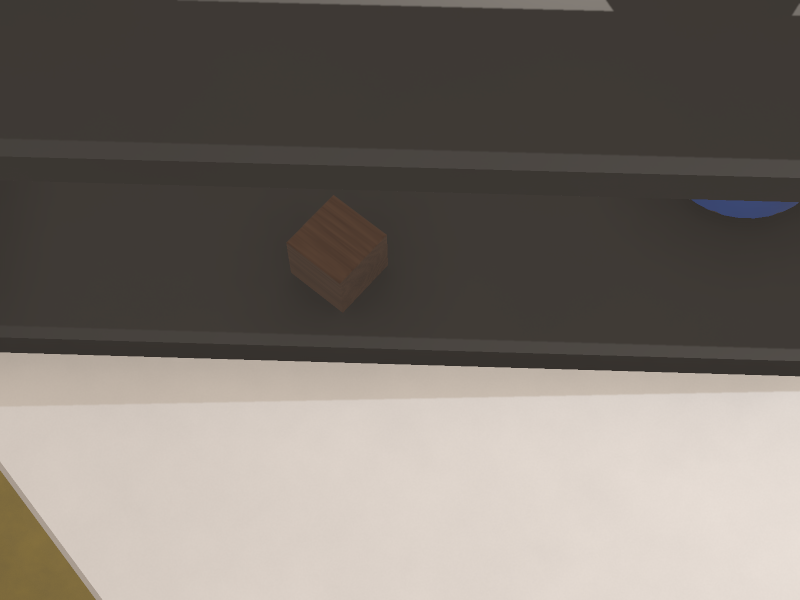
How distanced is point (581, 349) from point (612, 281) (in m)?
0.03

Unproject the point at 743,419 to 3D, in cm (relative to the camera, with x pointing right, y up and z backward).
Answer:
(14.1, -4.9, -64.0)

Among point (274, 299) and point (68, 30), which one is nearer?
point (68, 30)

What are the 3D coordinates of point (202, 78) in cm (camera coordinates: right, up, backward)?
(-6.5, 7.3, -51.9)

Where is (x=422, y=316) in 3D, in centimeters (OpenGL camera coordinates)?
(0.9, -0.7, -64.4)

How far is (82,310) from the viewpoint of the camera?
0.65 m

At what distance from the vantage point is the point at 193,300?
64.8cm

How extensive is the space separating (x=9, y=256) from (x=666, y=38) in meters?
0.29

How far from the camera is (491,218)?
0.66 metres

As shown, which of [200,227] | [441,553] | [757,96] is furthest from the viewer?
[200,227]

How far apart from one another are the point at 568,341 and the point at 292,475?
0.12m

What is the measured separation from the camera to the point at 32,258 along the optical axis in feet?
2.15

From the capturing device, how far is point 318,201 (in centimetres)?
66.7

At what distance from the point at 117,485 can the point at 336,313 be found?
0.11 m

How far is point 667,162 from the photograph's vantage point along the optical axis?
0.50 metres

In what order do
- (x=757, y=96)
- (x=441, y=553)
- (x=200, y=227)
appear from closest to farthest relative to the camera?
(x=757, y=96) < (x=441, y=553) < (x=200, y=227)

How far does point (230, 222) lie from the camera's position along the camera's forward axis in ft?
2.17

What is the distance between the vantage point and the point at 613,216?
66.3 centimetres

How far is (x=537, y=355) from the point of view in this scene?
63.8 centimetres

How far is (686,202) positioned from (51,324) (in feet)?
0.89

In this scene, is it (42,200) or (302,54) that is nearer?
(302,54)

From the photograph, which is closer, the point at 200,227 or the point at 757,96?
the point at 757,96

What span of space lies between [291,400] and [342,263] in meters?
0.06
